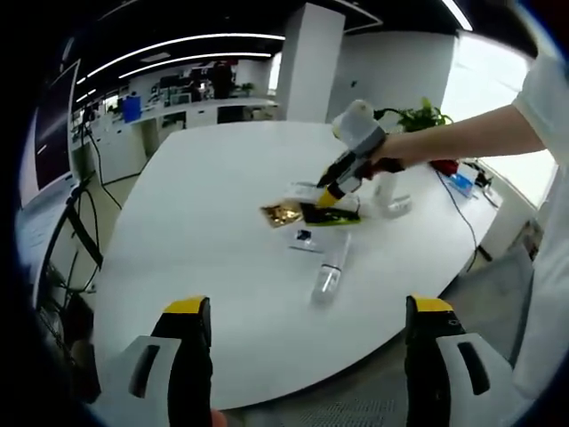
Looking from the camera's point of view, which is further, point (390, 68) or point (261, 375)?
point (390, 68)

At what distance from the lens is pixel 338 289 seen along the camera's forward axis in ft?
0.806

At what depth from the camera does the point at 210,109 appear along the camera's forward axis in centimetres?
179.1

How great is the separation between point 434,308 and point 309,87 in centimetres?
304.2

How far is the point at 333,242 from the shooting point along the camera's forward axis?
280 millimetres

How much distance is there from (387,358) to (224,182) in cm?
46.7

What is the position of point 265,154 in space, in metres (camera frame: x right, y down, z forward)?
(-0.121, -0.211, 0.583)

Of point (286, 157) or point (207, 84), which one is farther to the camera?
point (207, 84)

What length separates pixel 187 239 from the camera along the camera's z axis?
0.892 feet

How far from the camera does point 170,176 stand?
420mm

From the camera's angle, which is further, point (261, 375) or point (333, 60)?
point (333, 60)

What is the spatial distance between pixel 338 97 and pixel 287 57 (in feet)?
4.276

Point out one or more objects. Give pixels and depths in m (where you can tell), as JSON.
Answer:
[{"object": "clear bottle", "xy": [331, 271]}, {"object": "round white table", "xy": [213, 178], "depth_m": 0.432}, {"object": "white bottle", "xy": [388, 191], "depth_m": 0.411}, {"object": "small blue sachet", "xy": [305, 238], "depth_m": 0.312}]

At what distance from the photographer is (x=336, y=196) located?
322mm

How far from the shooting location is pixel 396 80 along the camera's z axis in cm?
190.9

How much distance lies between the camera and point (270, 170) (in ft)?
1.631

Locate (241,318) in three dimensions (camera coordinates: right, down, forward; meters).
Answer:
(-0.073, 0.119, 0.195)

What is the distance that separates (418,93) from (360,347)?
2.791 meters
